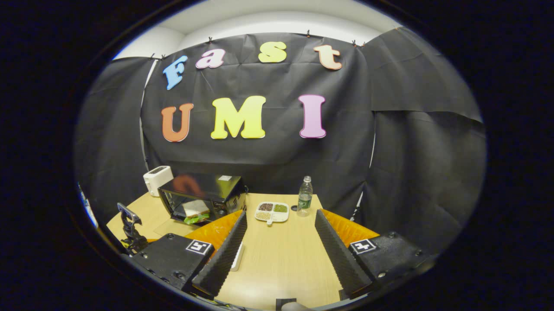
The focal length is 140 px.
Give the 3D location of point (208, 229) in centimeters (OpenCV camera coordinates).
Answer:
(-6.2, 7.1, 9.6)

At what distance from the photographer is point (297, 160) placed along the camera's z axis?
0.832 m

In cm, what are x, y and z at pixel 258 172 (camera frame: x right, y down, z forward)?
(-12.5, 10.2, 85.1)

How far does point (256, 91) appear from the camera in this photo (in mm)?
744

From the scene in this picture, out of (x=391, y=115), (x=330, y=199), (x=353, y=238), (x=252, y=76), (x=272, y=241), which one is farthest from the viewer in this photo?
(x=330, y=199)

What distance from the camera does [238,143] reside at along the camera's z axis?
2.658 feet

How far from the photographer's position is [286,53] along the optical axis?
2.188ft

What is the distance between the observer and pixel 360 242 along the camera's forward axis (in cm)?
6.4

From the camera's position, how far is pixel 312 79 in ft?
2.349

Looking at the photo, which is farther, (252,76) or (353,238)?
(252,76)

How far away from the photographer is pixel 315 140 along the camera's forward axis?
803 millimetres

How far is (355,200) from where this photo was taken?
907 millimetres

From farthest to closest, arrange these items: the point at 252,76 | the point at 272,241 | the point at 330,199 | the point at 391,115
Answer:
the point at 330,199
the point at 252,76
the point at 391,115
the point at 272,241

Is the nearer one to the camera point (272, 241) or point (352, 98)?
point (272, 241)

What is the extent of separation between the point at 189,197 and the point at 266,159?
1.681 ft

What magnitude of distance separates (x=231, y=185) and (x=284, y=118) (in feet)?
1.679

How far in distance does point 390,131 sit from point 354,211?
75.1cm

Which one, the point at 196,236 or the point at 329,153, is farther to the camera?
the point at 329,153

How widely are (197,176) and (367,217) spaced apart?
113.5 cm

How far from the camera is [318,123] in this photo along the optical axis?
30.33 inches

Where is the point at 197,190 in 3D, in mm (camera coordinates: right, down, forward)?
(-313, 142, 460)

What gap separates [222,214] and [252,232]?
6.62 inches

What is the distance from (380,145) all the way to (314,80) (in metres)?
0.627
